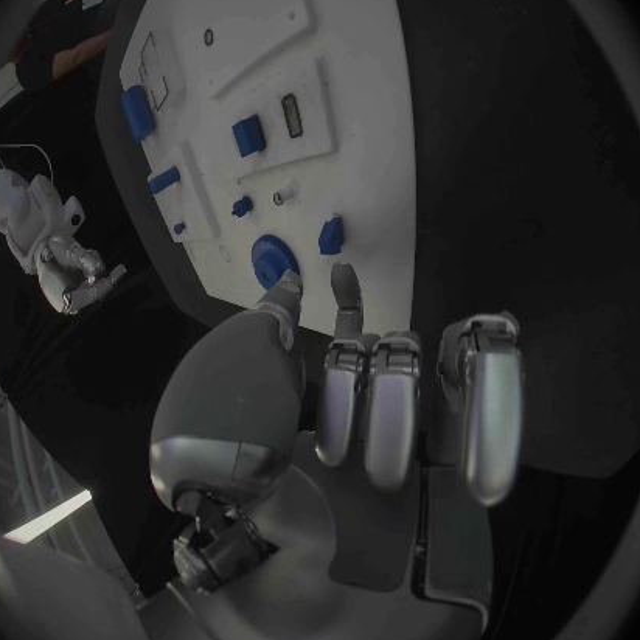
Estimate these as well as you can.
Depth-wise, of the surface at (412, 201) and the board at pixel (354, 80), the nearer is the board at pixel (354, 80).
Of the surface at (204, 292) and the surface at (328, 87), the one with the larger depth is the surface at (204, 292).
In this photo, of the surface at (452, 153) and the surface at (328, 325), the one closer to the camera is the surface at (452, 153).
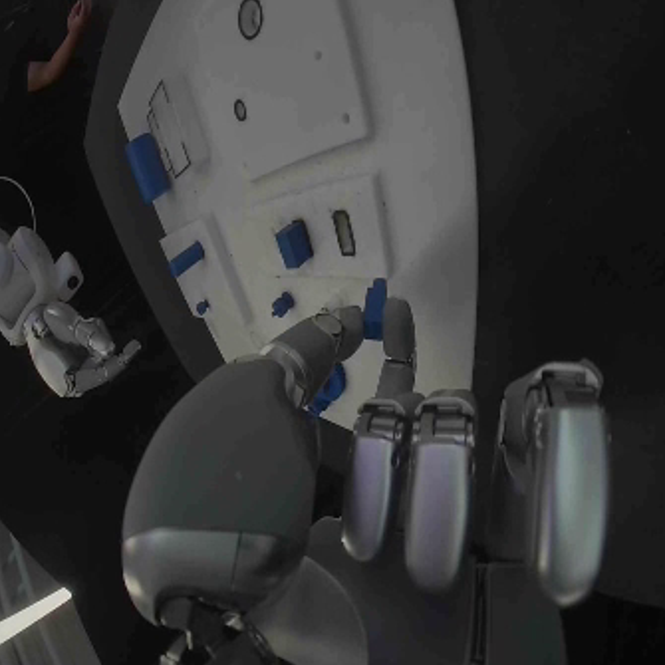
Depth-wise, of the surface at (398, 110) and the surface at (165, 241), the nearer is the surface at (398, 110).
Of the surface at (509, 368) and the surface at (191, 151), the one with the larger depth is the surface at (191, 151).
In this photo, of the surface at (536, 251) and the surface at (403, 241), the one closer to the camera is the surface at (536, 251).
